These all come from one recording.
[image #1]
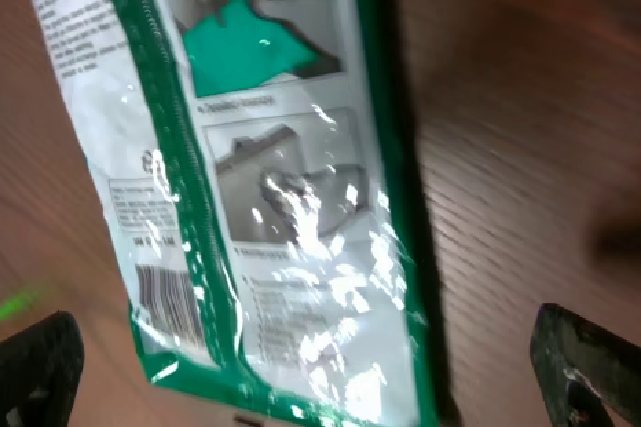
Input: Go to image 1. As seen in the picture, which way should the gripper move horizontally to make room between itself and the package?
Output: right
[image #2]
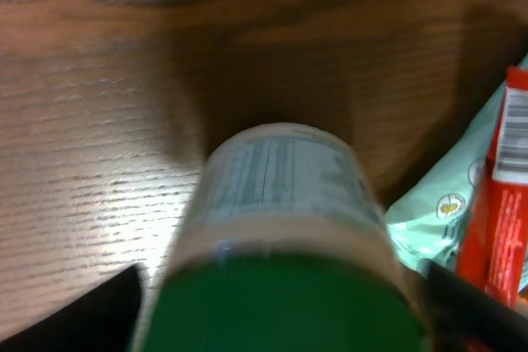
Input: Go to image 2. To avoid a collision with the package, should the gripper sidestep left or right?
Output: left
